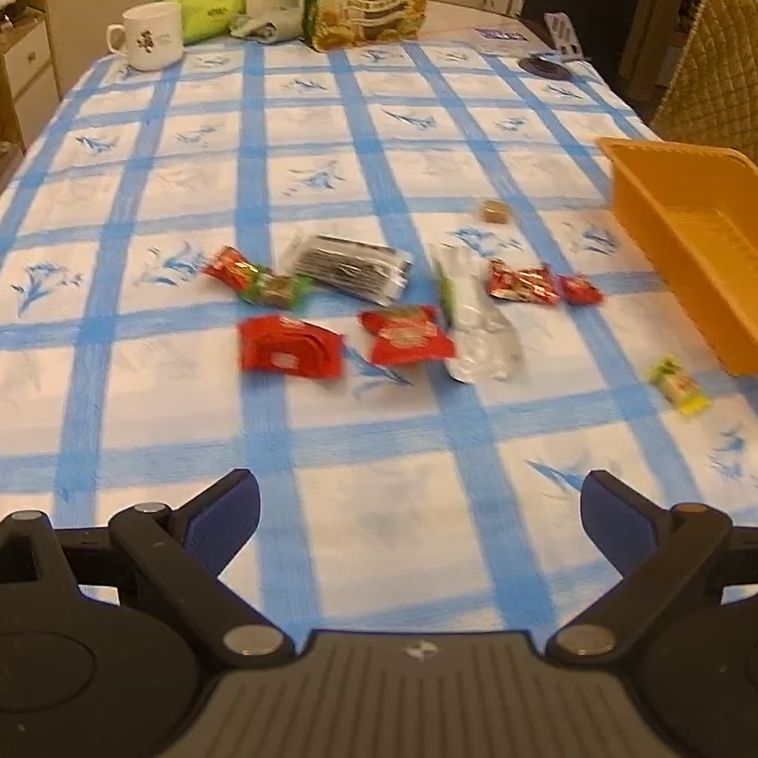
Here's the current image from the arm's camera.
Physically, between the red packet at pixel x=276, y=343 and the mug, the wider object is the mug.
The mug, as compared with the red packet, is found further to the left in the image.
Camera depth of the mug relative to the red packet: farther.
The way the mug must go, vertically in the frame, to land at the red packet is down.
